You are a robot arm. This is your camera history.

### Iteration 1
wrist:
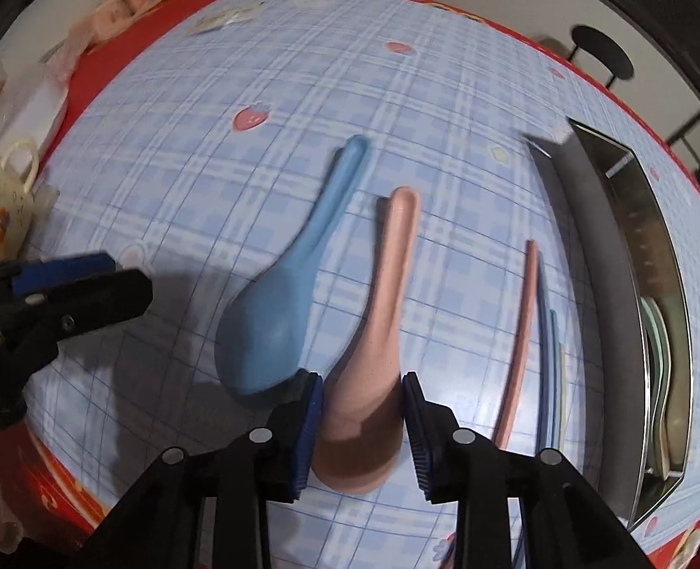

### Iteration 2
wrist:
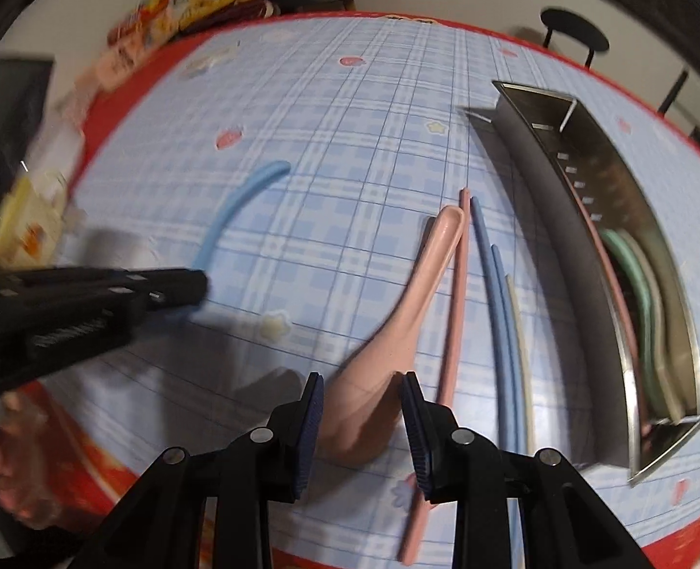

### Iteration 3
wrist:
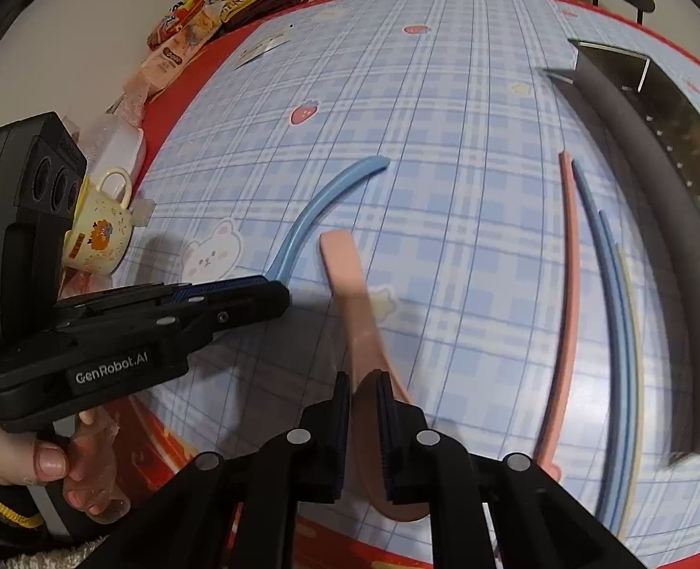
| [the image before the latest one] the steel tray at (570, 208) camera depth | 13.3 centimeters. |
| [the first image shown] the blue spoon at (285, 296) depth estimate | 12.8 centimeters. |
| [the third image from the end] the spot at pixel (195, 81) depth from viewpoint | 18.9 centimeters. |
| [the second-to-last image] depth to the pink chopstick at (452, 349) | 14.5 centimeters. |
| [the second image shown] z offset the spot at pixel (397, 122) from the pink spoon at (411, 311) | 6.2 centimeters. |
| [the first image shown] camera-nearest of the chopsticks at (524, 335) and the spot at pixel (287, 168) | The chopsticks at (524, 335). |
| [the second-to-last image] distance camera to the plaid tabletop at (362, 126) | 21.3 centimeters. |
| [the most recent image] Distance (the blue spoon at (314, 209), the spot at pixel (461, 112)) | 12.0 centimeters. |
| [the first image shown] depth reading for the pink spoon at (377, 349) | 12.7 centimeters. |
